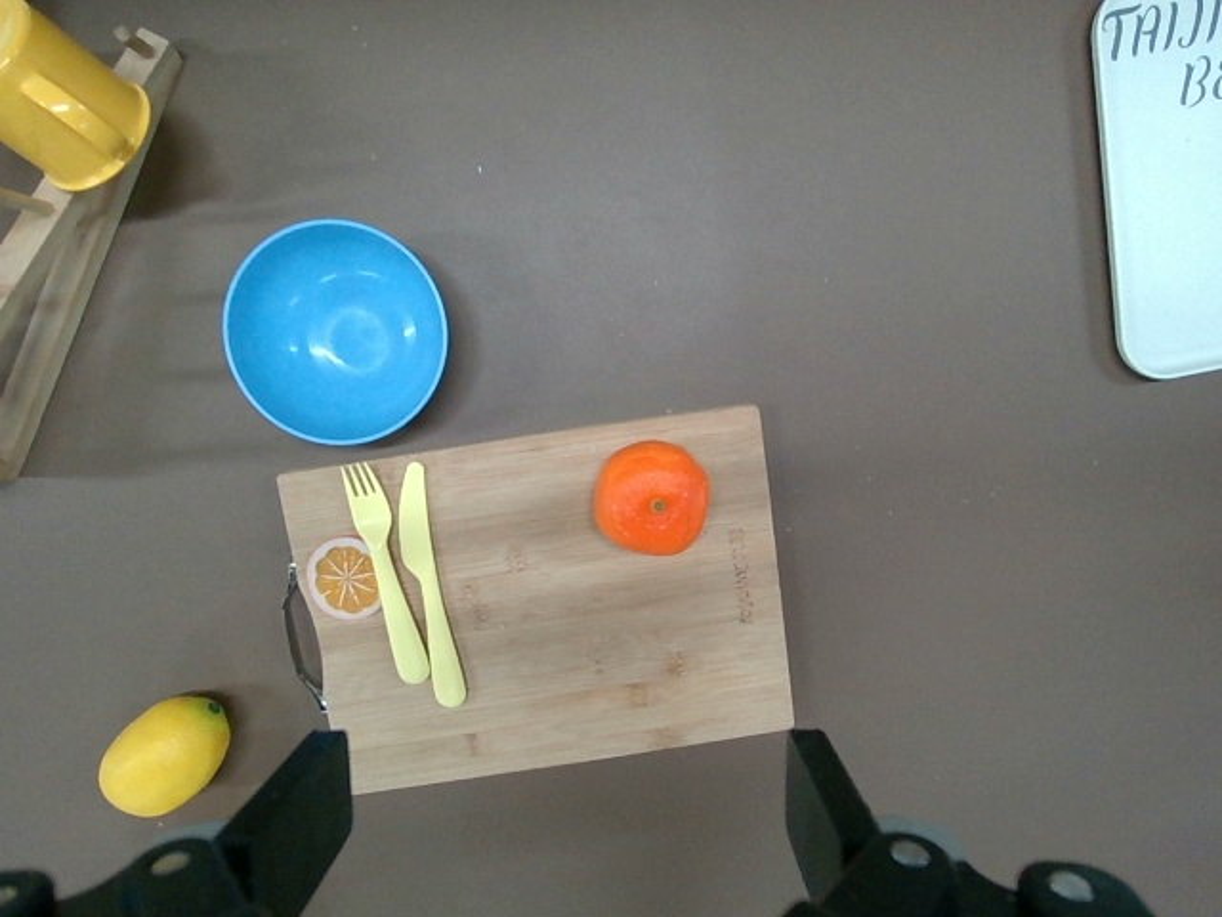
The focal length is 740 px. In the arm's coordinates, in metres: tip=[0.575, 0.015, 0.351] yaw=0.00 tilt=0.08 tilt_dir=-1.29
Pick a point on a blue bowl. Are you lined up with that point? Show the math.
Blue bowl: at (337, 333)
Spot straight below the gripper: (590, 473)
Error right in the image ≈ -0.163 m
Error up in the image ≈ 0.097 m
Image right, in the arm's axes = (cos(yaw), sin(yaw)) = (cos(0.00), sin(0.00)) = (1.000, 0.000)
Image up, in the arm's axes = (-sin(yaw), cos(yaw)) = (0.000, 1.000)
Move = error right · image right + error up · image up = -0.163 · (1.000, 0.000) + 0.097 · (0.000, 1.000) = (-0.163, 0.097) m
Target = tip + move = (0.575, 0.015) + (-0.163, 0.097) = (0.412, 0.112) m
Length of the move = √((-0.163)² + 0.097²) = 0.190 m
Lined up (within 0.02 m)? 0.190 ≥ 0.02, so no
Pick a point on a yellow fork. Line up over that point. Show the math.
Yellow fork: at (367, 501)
Spot straight below the gripper: (590, 473)
Error right in the image ≈ -0.150 m
Error up in the image ≈ -0.014 m
Image right, in the arm's axes = (cos(yaw), sin(yaw)) = (cos(0.00), sin(0.00)) = (1.000, 0.000)
Image up, in the arm's axes = (-sin(yaw), cos(yaw)) = (0.000, 1.000)
Move = error right · image right + error up · image up = -0.150 · (1.000, 0.000) + (-0.014) · (0.000, 1.000) = (-0.150, -0.014) m
Target = tip + move = (0.575, 0.015) + (-0.150, -0.014) = (0.425, 0.001) m
Length of the move = √((-0.150)² + (-0.014)²) = 0.151 m
Lined up already (within 0.02 m)? 0.151 ≥ 0.02, so no
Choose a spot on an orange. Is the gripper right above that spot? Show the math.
Orange: at (652, 491)
Spot straight below the gripper: (590, 473)
Error right in the image ≈ 0.038 m
Error up in the image ≈ -0.002 m
Image right, in the arm's axes = (cos(yaw), sin(yaw)) = (cos(0.00), sin(0.00)) = (1.000, 0.000)
Image up, in the arm's axes = (-sin(yaw), cos(yaw)) = (0.000, 1.000)
Move = error right · image right + error up · image up = 0.038 · (1.000, 0.000) + (-0.002) · (0.000, 1.000) = (0.038, -0.002) m
Target = tip + move = (0.575, 0.015) + (0.038, -0.002) = (0.613, 0.013) m
Length of the move = √(0.038² + (-0.002)²) = 0.038 m
Lined up (within 0.02 m)? 0.038 ≥ 0.02, so no
